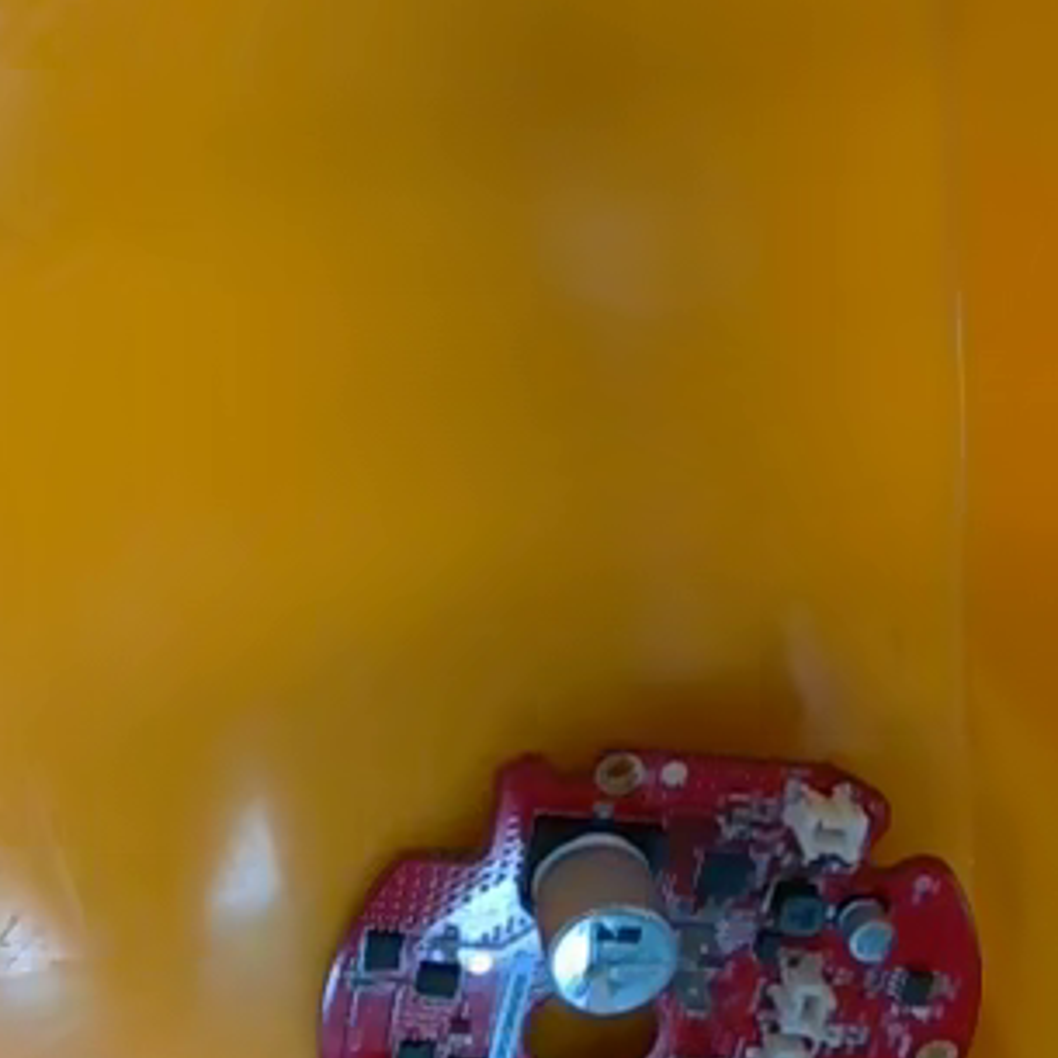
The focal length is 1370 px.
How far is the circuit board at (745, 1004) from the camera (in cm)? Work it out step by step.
Actual size ≈ 9.0 cm
Edge pixels: (323, 1012), (975, 1000)
Size in pixels = √((975 - 323)² + (1012 - 1000)²) = 652 px
Depth = focal length × actual size / size in pixels = 1370 × 9.0 / 652 = 18.9 cm
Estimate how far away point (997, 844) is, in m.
0.19
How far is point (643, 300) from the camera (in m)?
0.15
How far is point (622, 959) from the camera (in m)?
0.16
